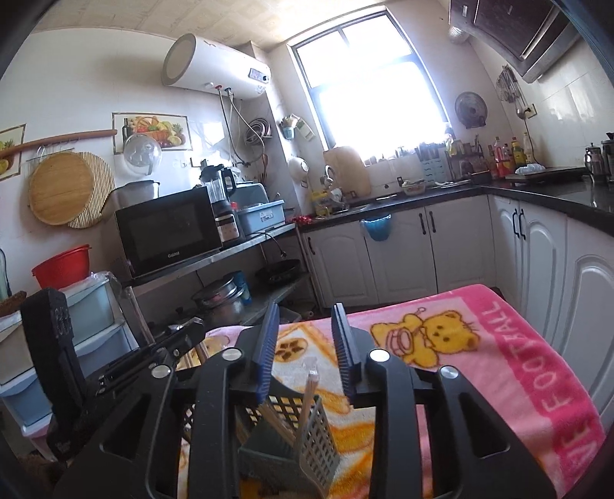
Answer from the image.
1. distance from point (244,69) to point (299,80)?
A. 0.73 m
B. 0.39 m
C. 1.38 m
A
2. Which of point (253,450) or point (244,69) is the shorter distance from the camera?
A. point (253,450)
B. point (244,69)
A
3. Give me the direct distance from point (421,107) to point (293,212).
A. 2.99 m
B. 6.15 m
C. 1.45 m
C
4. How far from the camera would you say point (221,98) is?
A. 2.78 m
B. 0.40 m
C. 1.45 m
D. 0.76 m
C
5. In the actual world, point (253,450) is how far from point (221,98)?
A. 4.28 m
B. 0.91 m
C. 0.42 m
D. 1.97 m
D
